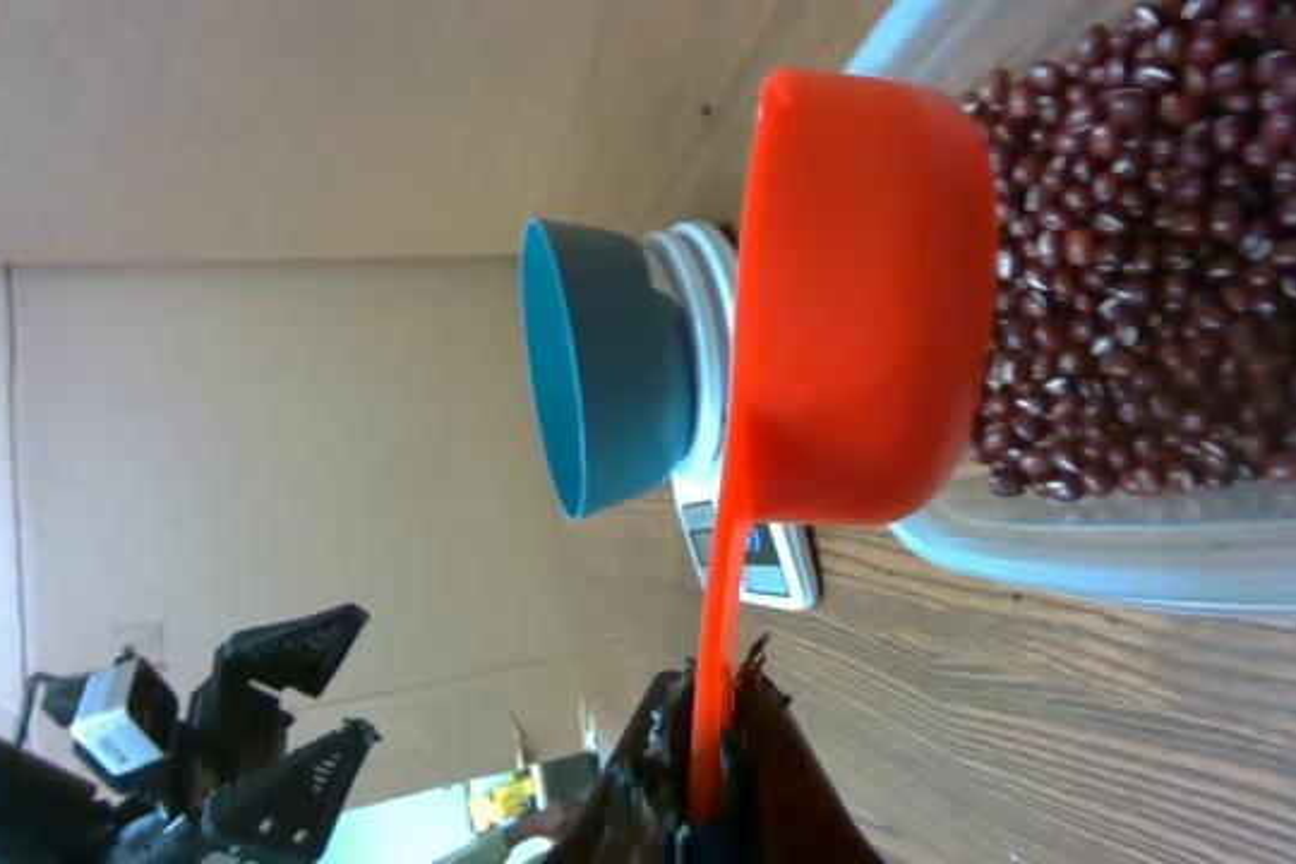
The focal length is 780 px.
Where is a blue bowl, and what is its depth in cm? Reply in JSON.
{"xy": [608, 344], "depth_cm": 36.3}
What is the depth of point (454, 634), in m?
1.143
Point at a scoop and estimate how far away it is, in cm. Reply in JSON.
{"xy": [865, 303], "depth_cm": 8.7}
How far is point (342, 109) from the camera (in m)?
0.685
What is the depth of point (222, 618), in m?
1.014
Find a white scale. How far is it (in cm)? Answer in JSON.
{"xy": [687, 250], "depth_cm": 40.7}
